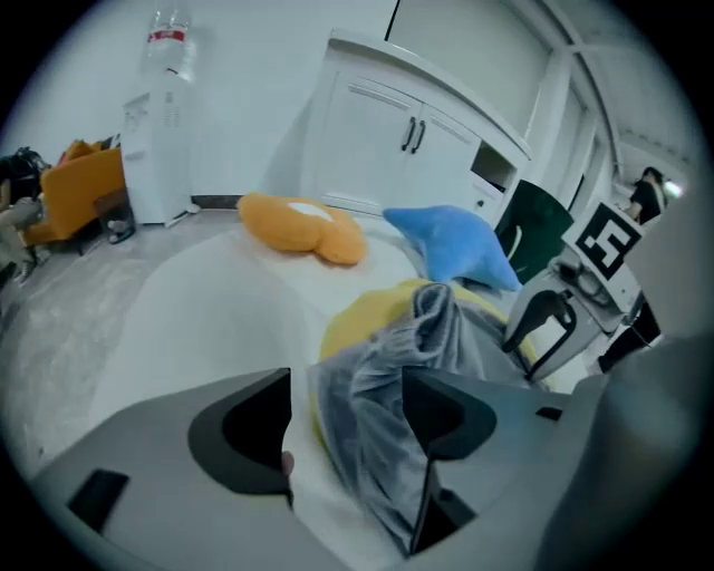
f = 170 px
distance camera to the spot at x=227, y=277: 18.8 cm
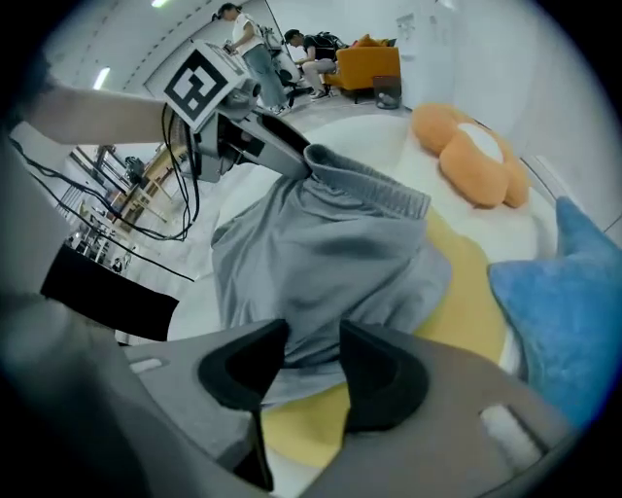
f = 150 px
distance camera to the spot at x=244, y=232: 16.1 cm
